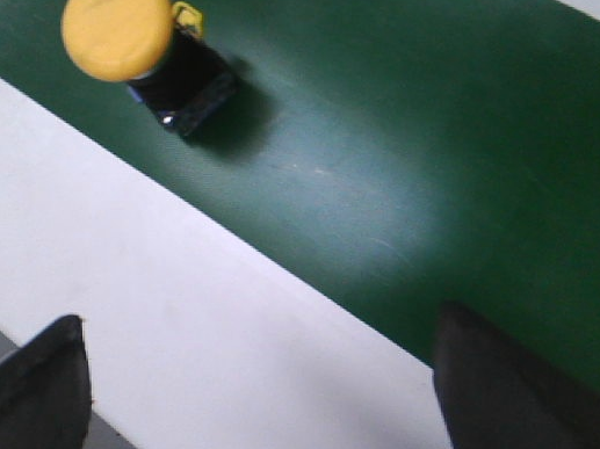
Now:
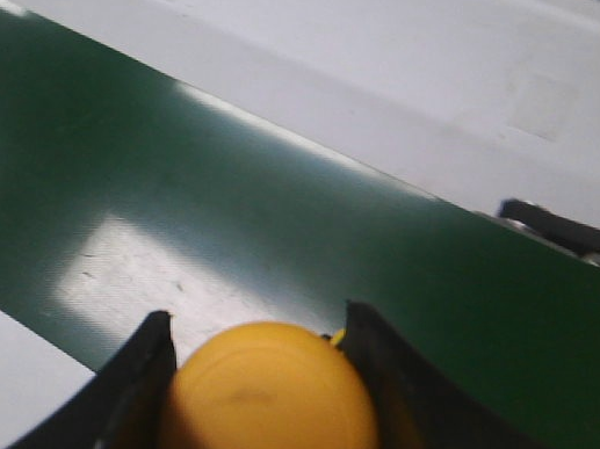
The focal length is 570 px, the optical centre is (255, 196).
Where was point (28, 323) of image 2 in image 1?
[132, 163]
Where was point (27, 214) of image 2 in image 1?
hidden
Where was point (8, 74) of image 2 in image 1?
out of view
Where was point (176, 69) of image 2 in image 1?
out of view
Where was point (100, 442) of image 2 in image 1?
on the gripper
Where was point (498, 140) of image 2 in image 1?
out of view
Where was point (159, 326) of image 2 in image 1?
on the gripper
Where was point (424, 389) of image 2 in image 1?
on the gripper
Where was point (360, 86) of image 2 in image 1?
out of view
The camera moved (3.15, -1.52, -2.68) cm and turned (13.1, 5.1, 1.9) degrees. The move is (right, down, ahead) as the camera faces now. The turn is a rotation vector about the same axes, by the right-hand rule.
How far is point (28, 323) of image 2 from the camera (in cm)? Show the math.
Match in image 1: (132, 163)
Lens distortion: small
Corrected for the turn = (132, 163) rotated by (-13.1, -5.1, -1.9) degrees = (77, 300)
Parallax in x = 77 - 28 = 49 px
Pixels from centre = 77 - 255 = -178 px
Depth = (focal length × move right - pixels from centre × move ahead) / parallax = (570 × 3.15 - (-178) × (-2.68)) / 49 = (1795.5 - 477.04) / 49 = 1318.46 / 49 = 26.9 cm
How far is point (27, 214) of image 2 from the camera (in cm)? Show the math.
Match in image 1: hidden, so can't triangulate
Depth by eye ≈ 29.7 cm
